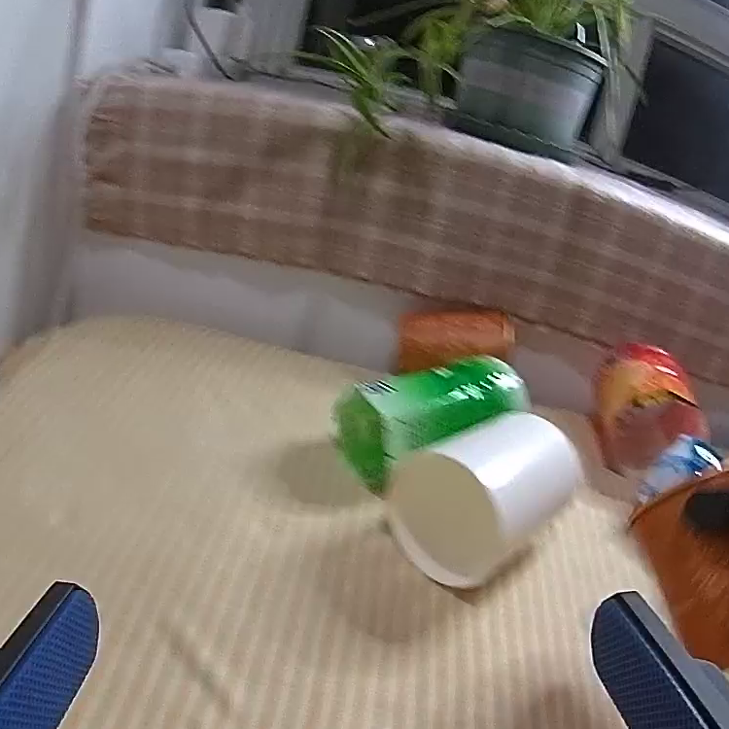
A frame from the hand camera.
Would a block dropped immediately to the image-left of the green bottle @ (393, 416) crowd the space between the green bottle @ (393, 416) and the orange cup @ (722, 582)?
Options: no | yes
no
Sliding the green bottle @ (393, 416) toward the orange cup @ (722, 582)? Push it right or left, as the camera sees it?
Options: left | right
right
